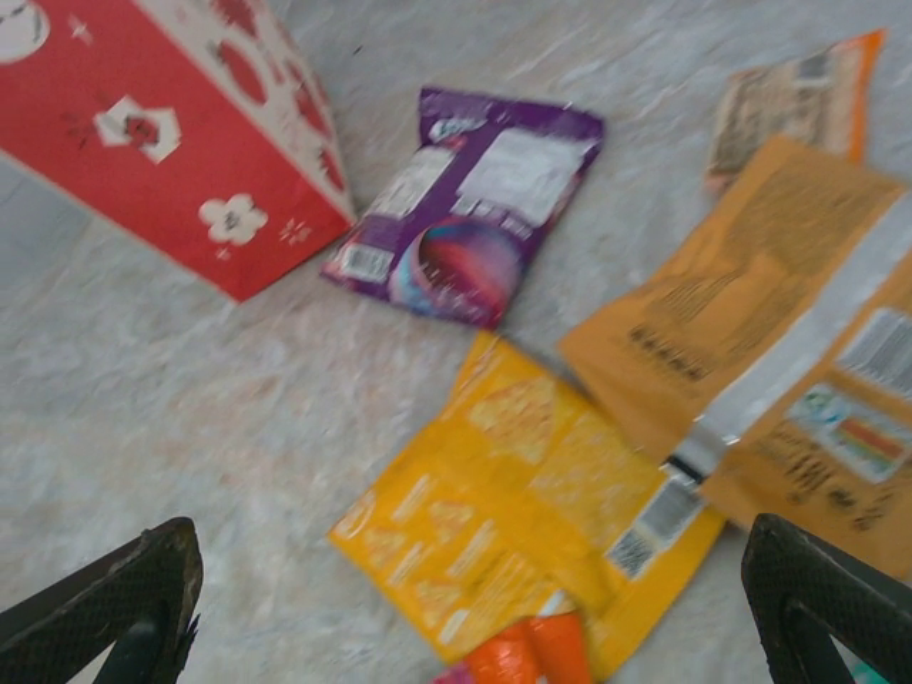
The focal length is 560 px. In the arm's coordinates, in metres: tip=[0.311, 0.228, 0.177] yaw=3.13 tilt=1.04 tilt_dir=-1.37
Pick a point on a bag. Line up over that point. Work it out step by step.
Bag: at (755, 364)
Where the gripper would land: (607, 624)
Error right in the image ≈ 0.075 m
Error up in the image ≈ 0.093 m
Image right, in the arm's axes = (cos(yaw), sin(yaw)) = (cos(3.13), sin(3.13)) = (-1.000, 0.012)
Image up, in the arm's axes = (-sin(yaw), cos(yaw)) = (-0.012, -1.000)
Move = error right · image right + error up · image up = 0.075 · (-1.000, 0.012) + 0.093 · (-0.012, -1.000) = (-0.076, -0.092) m
Goal = tip + move = (0.311, 0.228) + (-0.076, -0.092) = (0.235, 0.136) m
Distance to move = √((-0.076)² + (-0.092)²) = 0.119 m
Already lined up (within 0.02 m)? 0.119 ≥ 0.02, so no
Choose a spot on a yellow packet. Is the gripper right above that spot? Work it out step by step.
Yellow packet: at (590, 523)
Where the gripper would land: (607, 624)
Error right in the image ≈ -0.001 m
Error up in the image ≈ 0.038 m
Image right, in the arm's axes = (cos(yaw), sin(yaw)) = (cos(3.13), sin(3.13)) = (-1.000, 0.012)
Image up, in the arm's axes = (-sin(yaw), cos(yaw)) = (-0.012, -1.000)
Move = error right · image right + error up · image up = -0.001 · (-1.000, 0.012) + 0.038 · (-0.012, -1.000) = (0.001, -0.038) m
Goal = tip + move = (0.311, 0.228) + (0.001, -0.038) = (0.312, 0.190) m
Distance to move = √(0.001² + (-0.038)²) = 0.038 m
Lined up (within 0.02 m)? 0.038 ≥ 0.02, so no
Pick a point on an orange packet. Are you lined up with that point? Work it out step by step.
Orange packet: at (812, 99)
Where the gripper would land: (607, 624)
Error right in the image ≈ 0.144 m
Error up in the image ≈ 0.248 m
Image right, in the arm's axes = (cos(yaw), sin(yaw)) = (cos(3.13), sin(3.13)) = (-1.000, 0.012)
Image up, in the arm's axes = (-sin(yaw), cos(yaw)) = (-0.012, -1.000)
Move = error right · image right + error up · image up = 0.144 · (-1.000, 0.012) + 0.248 · (-0.012, -1.000) = (-0.147, -0.246) m
Goal = tip + move = (0.311, 0.228) + (-0.147, -0.246) = (0.164, -0.018) m
Distance to move = √((-0.147)² + (-0.246)²) = 0.287 m
Lined up (within 0.02 m)? 0.287 ≥ 0.02, so no
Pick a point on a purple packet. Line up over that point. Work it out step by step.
Purple packet: at (448, 241)
Where the gripper would land: (607, 624)
Error right in the image ≈ -0.059 m
Error up in the image ≈ 0.196 m
Image right, in the arm's axes = (cos(yaw), sin(yaw)) = (cos(3.13), sin(3.13)) = (-1.000, 0.012)
Image up, in the arm's axes = (-sin(yaw), cos(yaw)) = (-0.012, -1.000)
Move = error right · image right + error up · image up = -0.059 · (-1.000, 0.012) + 0.196 · (-0.012, -1.000) = (0.057, -0.197) m
Goal = tip + move = (0.311, 0.228) + (0.057, -0.197) = (0.368, 0.031) m
Distance to move = √(0.057² + (-0.197)²) = 0.205 m
Already lined up (within 0.02 m)? 0.205 ≥ 0.02, so no
